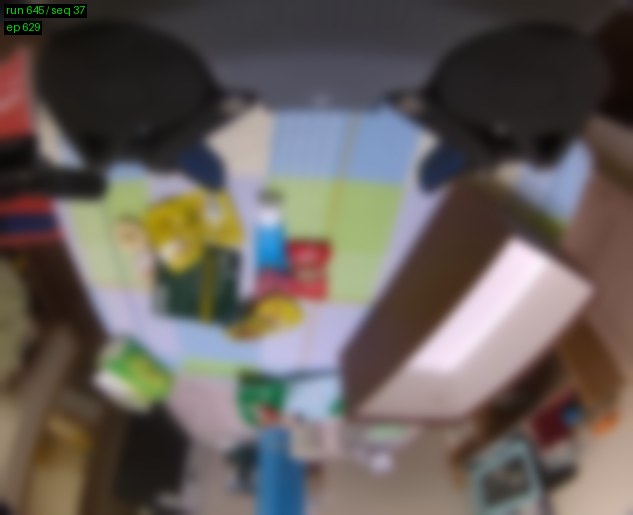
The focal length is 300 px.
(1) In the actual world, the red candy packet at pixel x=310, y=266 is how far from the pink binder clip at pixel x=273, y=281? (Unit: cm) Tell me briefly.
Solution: Close to 4.8 cm.
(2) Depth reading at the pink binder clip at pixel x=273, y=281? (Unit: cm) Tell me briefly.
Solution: 34.5 cm or so.
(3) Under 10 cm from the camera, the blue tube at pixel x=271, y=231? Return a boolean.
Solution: false
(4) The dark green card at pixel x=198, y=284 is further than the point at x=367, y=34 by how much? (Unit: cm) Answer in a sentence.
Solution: I'd say 28.9 cm.
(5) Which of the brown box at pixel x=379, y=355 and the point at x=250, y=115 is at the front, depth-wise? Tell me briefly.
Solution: The point at x=250, y=115, it seems.
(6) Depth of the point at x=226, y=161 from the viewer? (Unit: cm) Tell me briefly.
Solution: 28.3 cm, roughly.
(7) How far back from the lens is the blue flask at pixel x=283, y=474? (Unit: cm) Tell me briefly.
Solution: Estimated at 58.4 cm.
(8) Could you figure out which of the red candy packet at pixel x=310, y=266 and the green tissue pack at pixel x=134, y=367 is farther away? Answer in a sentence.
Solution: The more distant is the green tissue pack.
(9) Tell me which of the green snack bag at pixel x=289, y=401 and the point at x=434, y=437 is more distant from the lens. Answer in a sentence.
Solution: The point at x=434, y=437, it's more distant.
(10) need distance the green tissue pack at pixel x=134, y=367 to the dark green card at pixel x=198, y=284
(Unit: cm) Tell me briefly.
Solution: ~26.8 cm
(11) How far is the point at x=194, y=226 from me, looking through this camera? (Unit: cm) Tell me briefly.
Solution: 30.8 cm from the camera.
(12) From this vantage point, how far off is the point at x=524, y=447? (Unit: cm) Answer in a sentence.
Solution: The depth is 77.6 cm.
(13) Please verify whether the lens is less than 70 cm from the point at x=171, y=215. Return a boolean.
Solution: true
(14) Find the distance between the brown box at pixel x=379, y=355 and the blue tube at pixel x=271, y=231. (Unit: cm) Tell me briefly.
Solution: Just about 20.2 cm.
